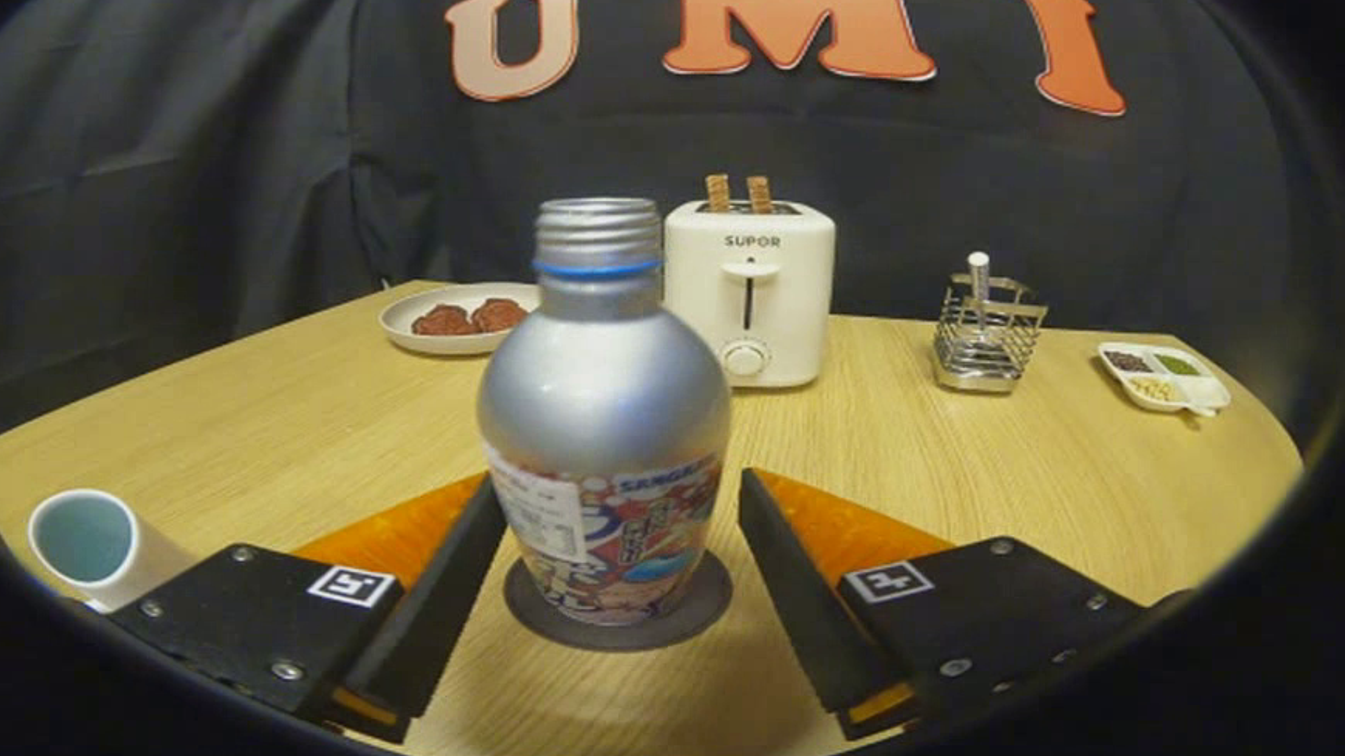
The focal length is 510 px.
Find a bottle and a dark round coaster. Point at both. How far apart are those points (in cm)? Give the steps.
Bottle: pixel (603, 398), depth ≈ 10.8 cm
Dark round coaster: pixel (707, 599), depth ≈ 17.5 cm
Gap in the image plane ≈ 12.4 cm
Depth gap = 17.5 − 10.8 = 6.7 cm
Total distance = √(gap in the image plane² + depth gap²) = √(12.4² + 6.7²) = 14.1 cm
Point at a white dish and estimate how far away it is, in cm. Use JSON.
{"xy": [452, 343], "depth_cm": 48.2}
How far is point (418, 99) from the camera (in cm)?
83.8
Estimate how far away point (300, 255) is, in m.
0.79
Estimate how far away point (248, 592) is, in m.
0.06
